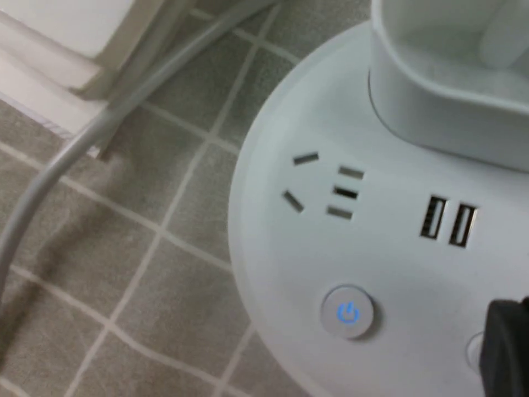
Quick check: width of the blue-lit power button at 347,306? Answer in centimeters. approx. 1.6 cm
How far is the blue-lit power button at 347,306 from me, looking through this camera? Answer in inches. approx. 6.0 in
